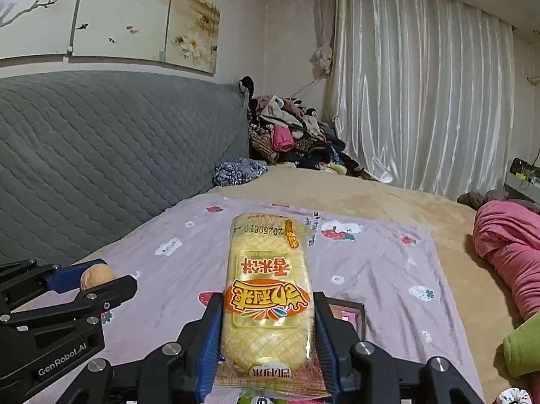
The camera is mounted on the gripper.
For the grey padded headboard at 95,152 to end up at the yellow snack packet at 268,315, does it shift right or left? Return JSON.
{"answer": "right"}
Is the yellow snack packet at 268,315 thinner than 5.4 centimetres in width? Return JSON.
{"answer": true}
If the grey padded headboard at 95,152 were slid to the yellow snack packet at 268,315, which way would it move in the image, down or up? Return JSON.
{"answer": "down"}
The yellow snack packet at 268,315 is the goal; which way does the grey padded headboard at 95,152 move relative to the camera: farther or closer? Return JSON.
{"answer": "closer"}
